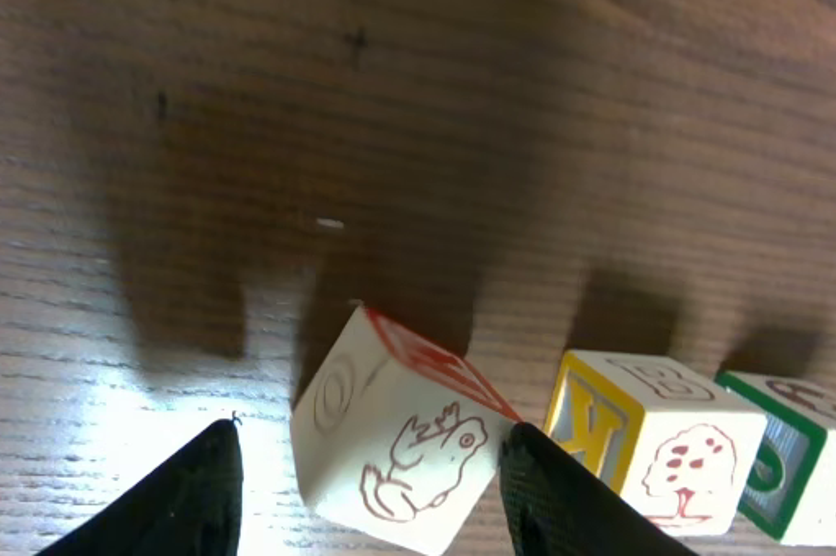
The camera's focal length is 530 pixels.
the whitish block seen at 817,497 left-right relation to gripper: right
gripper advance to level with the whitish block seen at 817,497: 0.011 m
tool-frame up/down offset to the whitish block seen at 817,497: 0.026 m down
